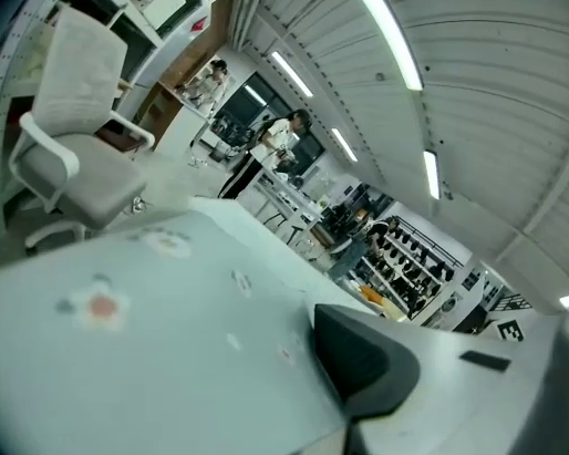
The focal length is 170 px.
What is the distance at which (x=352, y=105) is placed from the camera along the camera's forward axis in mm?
2864

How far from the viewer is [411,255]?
3087 millimetres

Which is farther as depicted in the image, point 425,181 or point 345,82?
point 425,181

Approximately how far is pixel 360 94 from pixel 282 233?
9.754ft

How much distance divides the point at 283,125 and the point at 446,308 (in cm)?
664.9

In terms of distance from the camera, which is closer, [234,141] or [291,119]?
[291,119]

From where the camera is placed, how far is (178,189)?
168.7 centimetres

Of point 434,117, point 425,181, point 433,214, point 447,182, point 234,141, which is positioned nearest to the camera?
point 434,117

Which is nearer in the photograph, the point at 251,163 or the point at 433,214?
the point at 251,163

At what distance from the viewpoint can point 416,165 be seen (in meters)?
2.719

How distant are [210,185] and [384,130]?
3.410 m

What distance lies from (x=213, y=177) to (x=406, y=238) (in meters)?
4.271

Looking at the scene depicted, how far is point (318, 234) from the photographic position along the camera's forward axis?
5.351 m

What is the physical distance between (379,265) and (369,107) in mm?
3477

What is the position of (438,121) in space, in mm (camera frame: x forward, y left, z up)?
(1487, -2088, 1492)

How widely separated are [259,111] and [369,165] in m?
3.552

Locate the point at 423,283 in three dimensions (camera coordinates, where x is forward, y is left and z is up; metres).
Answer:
(2.670, -2.836, -1.200)

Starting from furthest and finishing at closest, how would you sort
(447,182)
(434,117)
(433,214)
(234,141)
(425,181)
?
(234,141), (433,214), (425,181), (447,182), (434,117)

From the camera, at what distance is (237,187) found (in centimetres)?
189.0

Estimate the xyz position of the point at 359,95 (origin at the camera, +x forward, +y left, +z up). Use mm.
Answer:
(2435, -1338, 2491)

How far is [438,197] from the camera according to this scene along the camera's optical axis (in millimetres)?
2325

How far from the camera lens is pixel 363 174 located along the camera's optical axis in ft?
15.560

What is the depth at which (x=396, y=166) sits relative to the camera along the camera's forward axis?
11.340 ft
